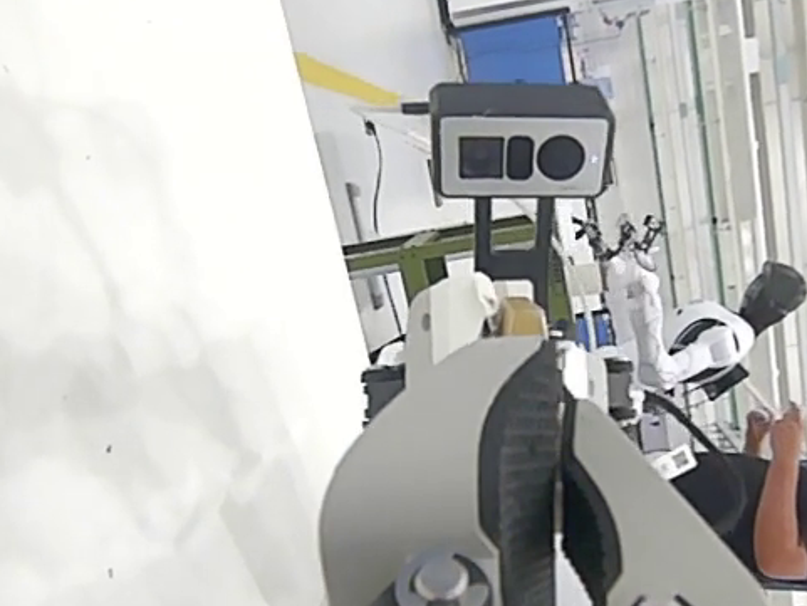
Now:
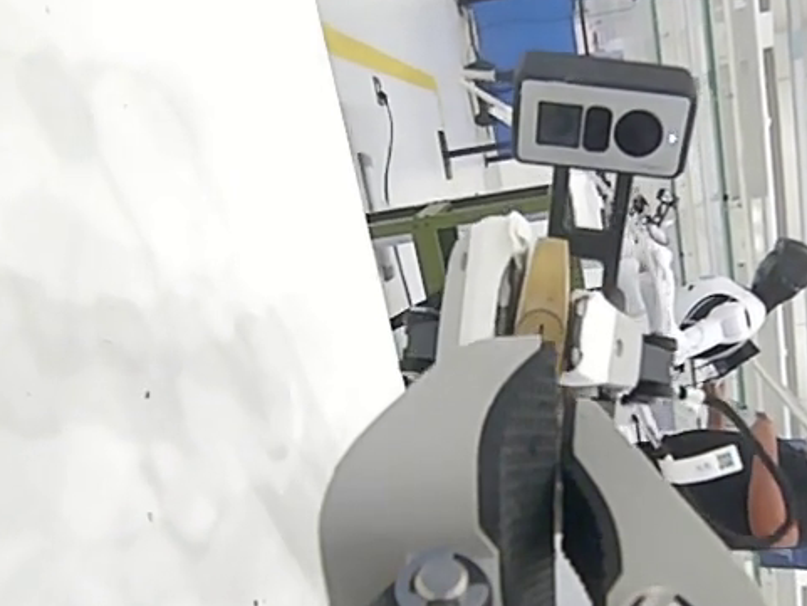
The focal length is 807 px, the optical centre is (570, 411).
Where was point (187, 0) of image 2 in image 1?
[157, 42]
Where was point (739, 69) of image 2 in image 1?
[725, 94]
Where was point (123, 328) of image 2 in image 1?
[86, 373]
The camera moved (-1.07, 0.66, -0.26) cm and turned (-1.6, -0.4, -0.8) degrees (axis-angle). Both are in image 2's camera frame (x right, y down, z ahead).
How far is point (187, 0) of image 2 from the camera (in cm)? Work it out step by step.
In image 1: (157, 42)
Lens distortion: too large to triangulate
Depth by eye ≈ 41.1 cm
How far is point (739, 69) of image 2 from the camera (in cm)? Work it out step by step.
In image 1: (725, 94)
Lens distortion: small
With the camera's turn undone = (725, 94) rotated by (1.6, 0.4, 0.8) degrees = (737, 70)
Disparity in x = 737 - 739 = -2 px, too small to triangulate
Depth by eye ≈ 547.7 cm
